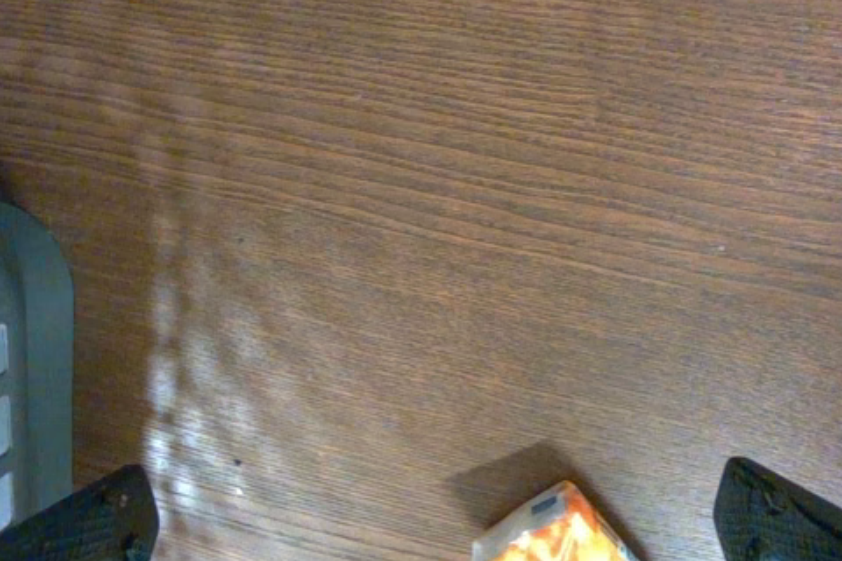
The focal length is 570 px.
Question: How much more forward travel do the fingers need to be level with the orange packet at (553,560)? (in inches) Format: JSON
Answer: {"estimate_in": 3.1}

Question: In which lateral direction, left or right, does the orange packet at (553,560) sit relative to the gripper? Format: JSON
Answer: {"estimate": "right"}

